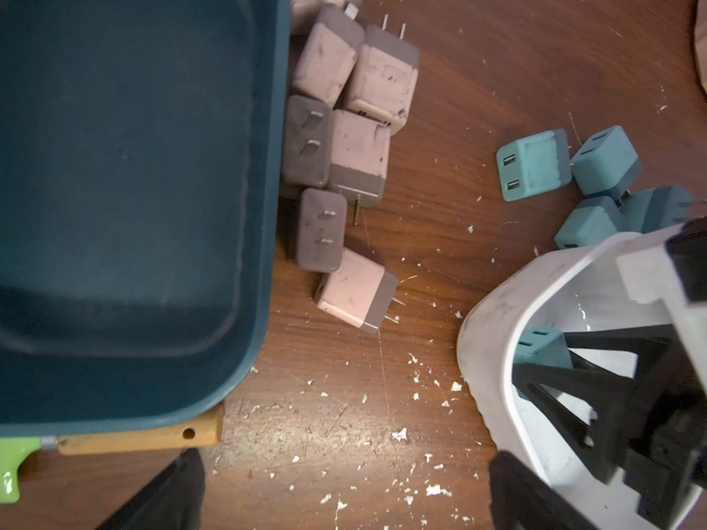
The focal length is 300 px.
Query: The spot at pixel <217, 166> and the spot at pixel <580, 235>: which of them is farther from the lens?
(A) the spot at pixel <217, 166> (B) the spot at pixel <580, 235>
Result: (B) the spot at pixel <580, 235>
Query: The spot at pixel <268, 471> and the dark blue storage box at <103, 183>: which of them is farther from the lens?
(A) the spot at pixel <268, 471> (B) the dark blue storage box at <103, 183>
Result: (A) the spot at pixel <268, 471>
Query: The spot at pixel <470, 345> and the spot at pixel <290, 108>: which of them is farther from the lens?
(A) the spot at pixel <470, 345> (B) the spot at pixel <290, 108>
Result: (A) the spot at pixel <470, 345>
